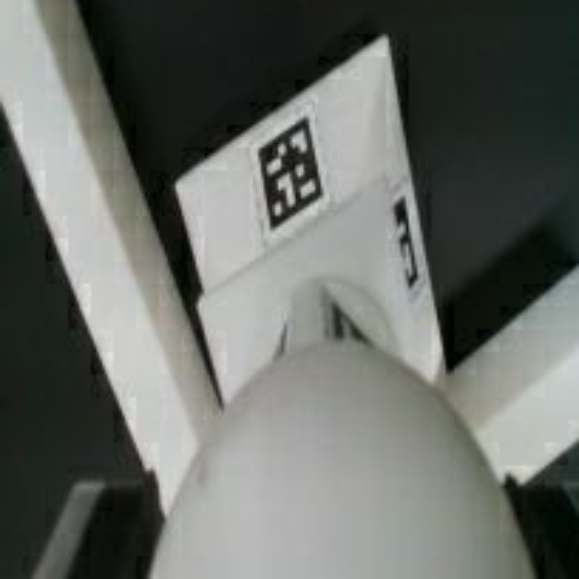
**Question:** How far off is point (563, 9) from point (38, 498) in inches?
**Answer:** 9.9

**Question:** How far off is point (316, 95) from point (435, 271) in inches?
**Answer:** 2.6

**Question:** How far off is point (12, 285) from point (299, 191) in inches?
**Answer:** 4.9

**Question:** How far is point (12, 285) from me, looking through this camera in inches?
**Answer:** 7.5

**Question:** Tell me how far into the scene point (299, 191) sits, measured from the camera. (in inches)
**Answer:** 6.5

